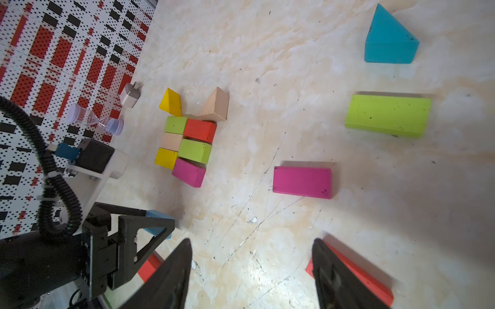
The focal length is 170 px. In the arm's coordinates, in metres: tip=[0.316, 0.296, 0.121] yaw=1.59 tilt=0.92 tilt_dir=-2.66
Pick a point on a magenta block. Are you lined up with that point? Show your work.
Magenta block: pixel (306, 181)
Spot straight below the gripper: (301, 233)
Offset right in the image ≈ 0.014 m
Offset up in the image ≈ 0.049 m
Image right, in the arm's axes = (cos(yaw), sin(yaw)) = (cos(1.59), sin(1.59)) = (-0.019, 1.000)
Image up, in the arm's axes = (-sin(yaw), cos(yaw)) = (-1.000, -0.019)
Move = offset right * image right + offset up * image up = 0.014 * (-0.019, 1.000) + 0.049 * (-1.000, -0.019) = (-0.049, 0.013) m
New position = tip + move = (0.316, 0.296) + (-0.049, 0.013) = (0.267, 0.309) m
Length of the move = sqrt((-0.049)^2 + 0.013^2) = 0.051 m
Lined up (within 0.02 m)? 0.051 >= 0.02, so no
